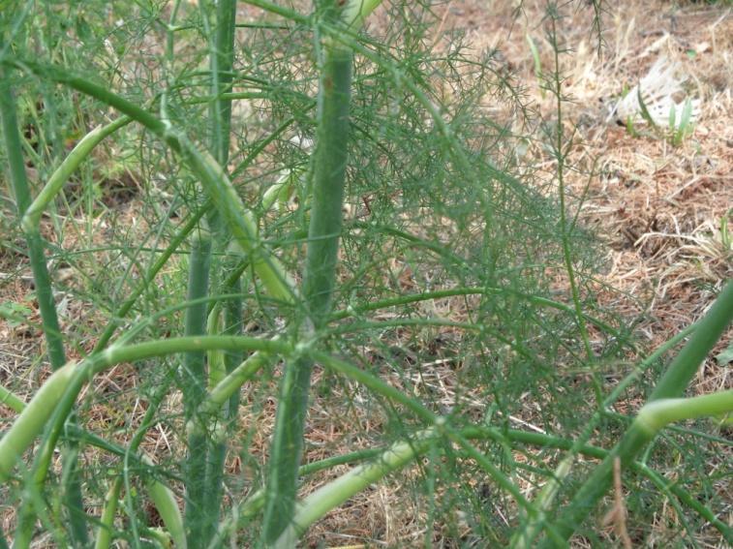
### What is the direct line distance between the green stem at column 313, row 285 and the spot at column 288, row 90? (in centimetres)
I get 15.0 cm.

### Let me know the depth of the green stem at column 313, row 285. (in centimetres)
Depth: 98.6 cm.

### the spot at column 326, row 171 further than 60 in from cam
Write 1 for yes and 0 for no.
0

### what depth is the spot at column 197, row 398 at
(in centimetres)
Depth: 105.1 cm.

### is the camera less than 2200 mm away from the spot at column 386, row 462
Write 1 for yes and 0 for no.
1

